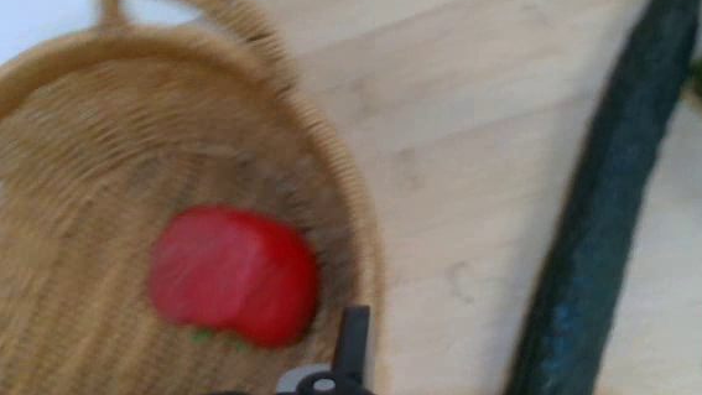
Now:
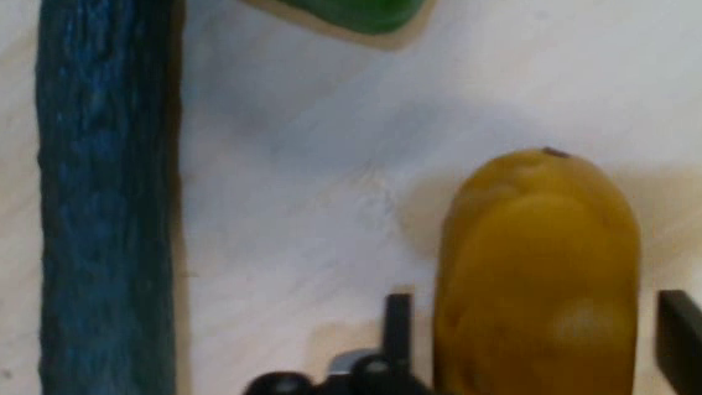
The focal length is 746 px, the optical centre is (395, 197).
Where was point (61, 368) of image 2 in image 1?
[561, 294]
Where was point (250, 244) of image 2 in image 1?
[670, 267]
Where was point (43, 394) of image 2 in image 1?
[540, 308]
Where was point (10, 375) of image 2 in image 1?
[474, 301]
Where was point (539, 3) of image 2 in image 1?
out of view
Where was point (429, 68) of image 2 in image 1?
out of view
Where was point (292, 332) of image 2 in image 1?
[683, 331]
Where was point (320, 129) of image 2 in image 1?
out of view
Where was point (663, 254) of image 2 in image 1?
out of view
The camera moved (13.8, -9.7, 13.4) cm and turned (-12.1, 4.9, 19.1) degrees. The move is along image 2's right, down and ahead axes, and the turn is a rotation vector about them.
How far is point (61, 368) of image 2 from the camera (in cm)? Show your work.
Same point in image 1: (561, 294)
Lens distortion: small
Without the rotation = (561, 294) rotated by (12.1, -4.9, -19.1) degrees = (493, 90)
Shift in x = 493 - 61 = 432 px
Pixels from centre = 493 - 395 = 98 px
Depth = (focal length * move right - pixels from centre * move ahead) / shift = (746 * 13.8 - 98 * 13.4) / 432 = (10294.8 - 1313.2) / 432 = 8981.6 / 432 = 20.8 cm
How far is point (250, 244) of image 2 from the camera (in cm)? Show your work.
Same point in image 1: (670, 267)
Lens distortion: small
Without the rotation = (670, 267) rotated by (12.1, -4.9, -19.1) degrees = (586, 29)
Shift in x = 586 - 250 = 336 px
Pixels from centre = 586 - 395 = 191 px
Depth = (focal length * move right - pixels from centre * move ahead) / shift = (746 * 13.8 - 191 * 13.4) / 336 = (10294.8 - 2559.4) / 336 = 7735.4 / 336 = 23.0 cm
